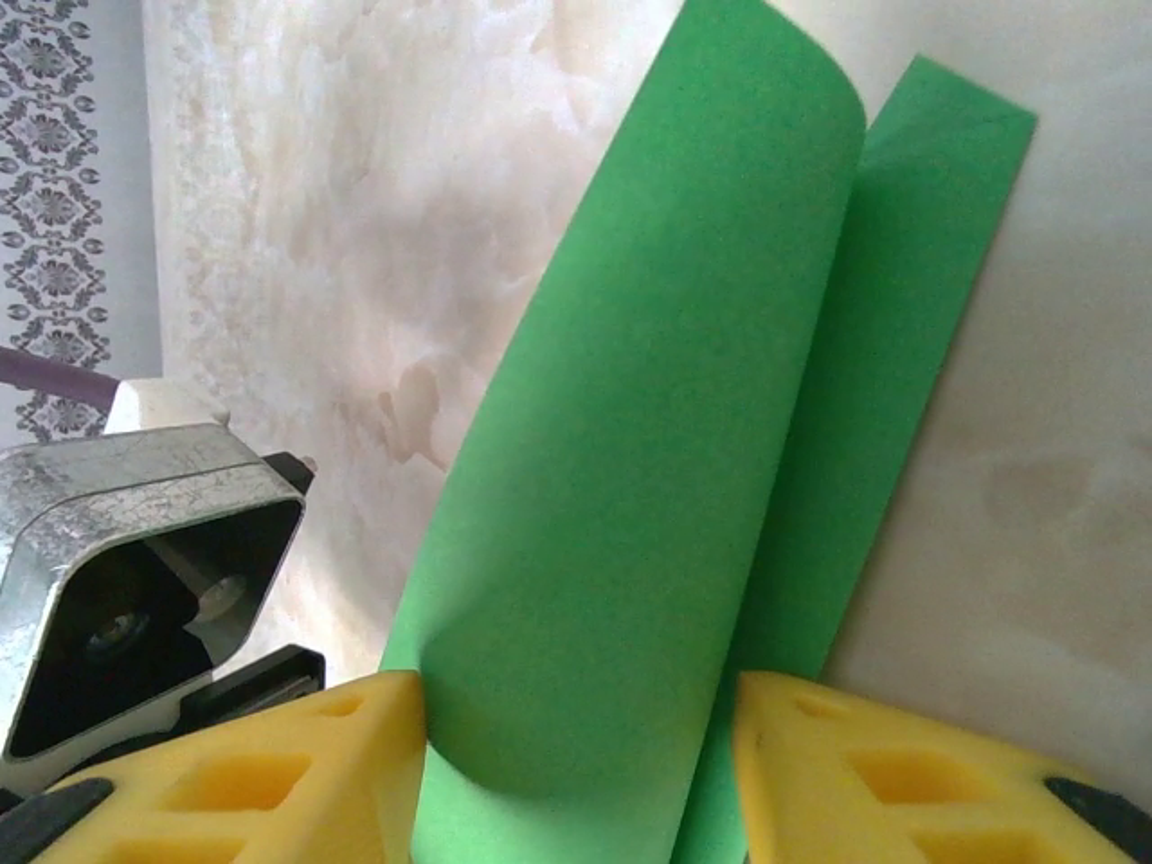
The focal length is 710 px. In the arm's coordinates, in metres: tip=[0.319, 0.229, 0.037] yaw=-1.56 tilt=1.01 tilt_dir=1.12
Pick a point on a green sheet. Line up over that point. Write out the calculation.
Green sheet: pixel (566, 625)
Going straight down, the gripper lands at: (581, 707)
Error right in the image ≈ 0.009 m, after correcting for the viewing angle (in raw pixels, the point is left of the landing spot)
Error up in the image ≈ 0.016 m
Image right, in the arm's axes = (cos(yaw), sin(yaw)) = (cos(-1.56), sin(-1.56)) = (0.011, -1.000)
Image up, in the arm's axes = (-sin(yaw), cos(yaw)) = (1.000, 0.011)
Move = error right × image right + error up × image up = 0.009 × (0.011, -1.000) + 0.016 × (1.000, 0.011) = (0.016, -0.009) m
Goal = tip + move = (0.319, 0.229) + (0.016, -0.009) = (0.335, 0.220) m
Distance to move = √(0.016² + (-0.009)²) = 0.018 m
Already lined up (within 0.02 m)? 0.018 < 0.02, so yes
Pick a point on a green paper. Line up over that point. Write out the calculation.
Green paper: pixel (945, 144)
Going straight down, the gripper lands at: (581, 707)
Error right in the image ≈ 0.034 m
Error up in the image ≈ 0.068 m
Image right, in the arm's axes = (cos(yaw), sin(yaw)) = (cos(-1.56), sin(-1.56)) = (0.011, -1.000)
Image up, in the arm's axes = (-sin(yaw), cos(yaw)) = (1.000, 0.011)
Move = error right × image right + error up × image up = 0.034 × (0.011, -1.000) + 0.068 × (1.000, 0.011) = (0.068, -0.033) m
Goal = tip + move = (0.319, 0.229) + (0.068, -0.033) = (0.387, 0.196) m
Distance to move = √(0.068² + (-0.033)²) = 0.076 m
Already lined up (within 0.02 m)? 0.076 ≥ 0.02, so no
